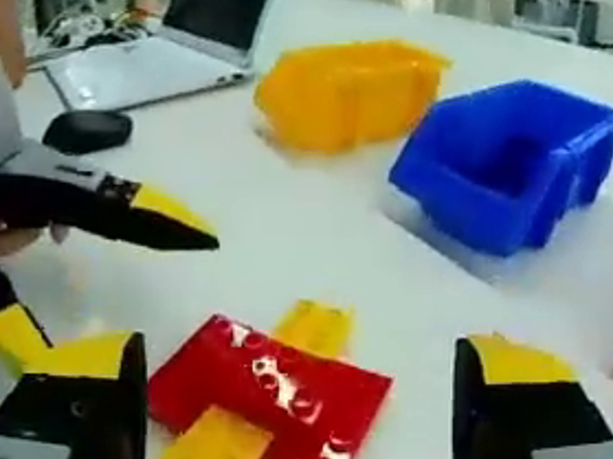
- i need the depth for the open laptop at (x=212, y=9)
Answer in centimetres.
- around 66.0cm
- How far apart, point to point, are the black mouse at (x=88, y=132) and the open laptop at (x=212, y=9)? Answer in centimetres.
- around 35.9cm
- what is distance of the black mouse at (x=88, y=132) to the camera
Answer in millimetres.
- around 413mm
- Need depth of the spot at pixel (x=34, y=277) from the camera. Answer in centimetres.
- around 27.0cm
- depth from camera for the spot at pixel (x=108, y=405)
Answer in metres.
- around 0.079m
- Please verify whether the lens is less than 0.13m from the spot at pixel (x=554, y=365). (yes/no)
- yes
